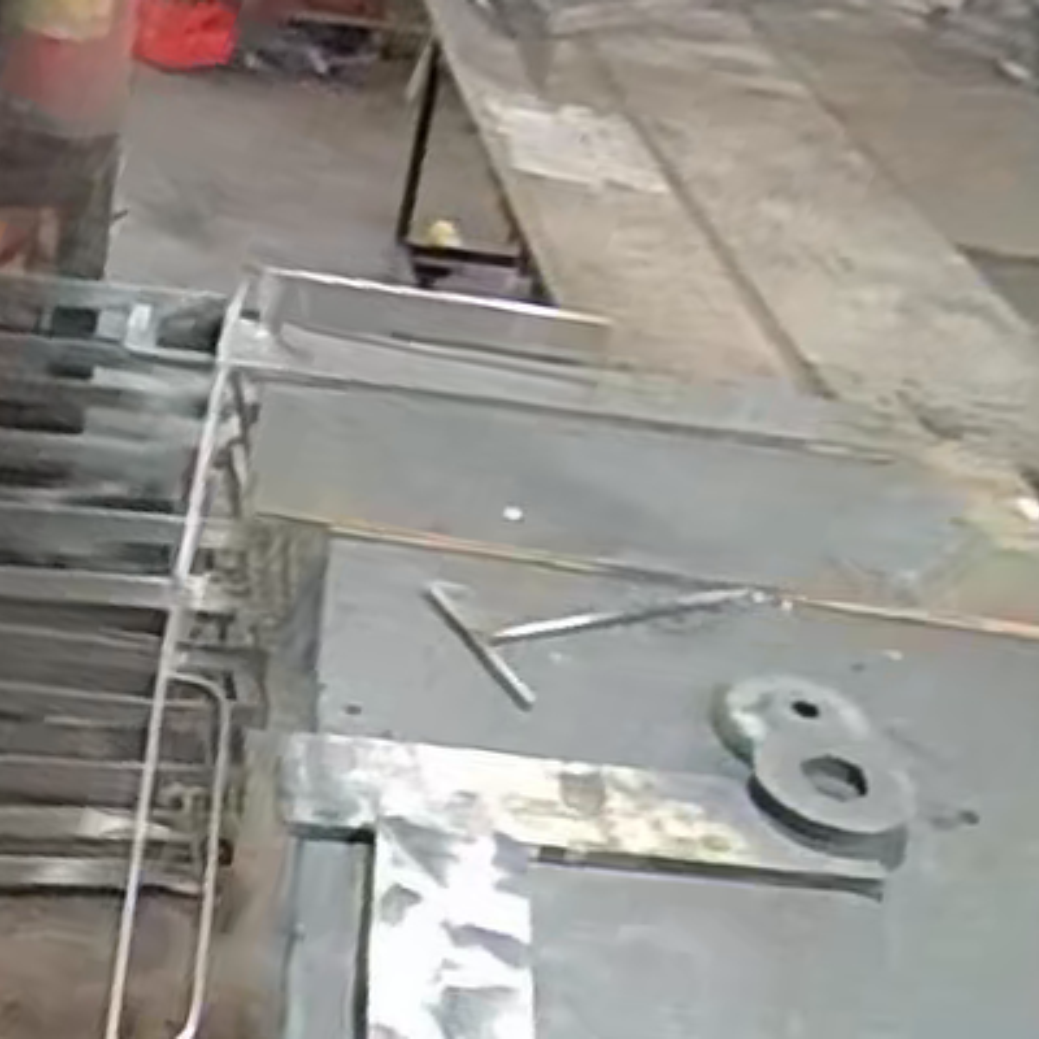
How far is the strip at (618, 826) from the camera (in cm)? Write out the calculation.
Edges: (282, 795), (878, 860)
Physical size ≈ 26.3 cm
Size in the image = √((878 - 282)² + (860 - 795)²) = 600 px
Focal length ≈ 1760 px
Distance = focal length · physical size / size in the image = 1760 · 26.3 / 600 = 77.1 cm
